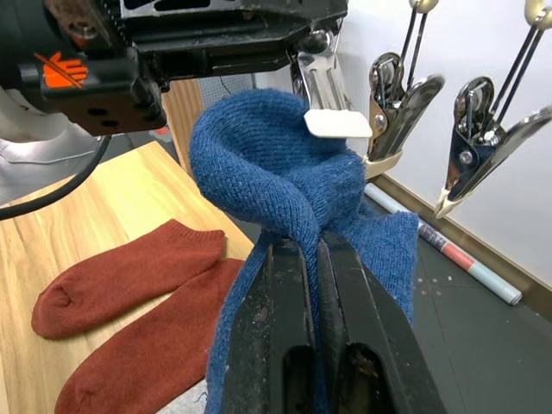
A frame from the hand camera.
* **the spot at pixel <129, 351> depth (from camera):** 28 centimetres
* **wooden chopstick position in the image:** not in view
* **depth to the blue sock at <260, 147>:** 11 centimetres
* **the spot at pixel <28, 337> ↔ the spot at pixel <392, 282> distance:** 34 centimetres
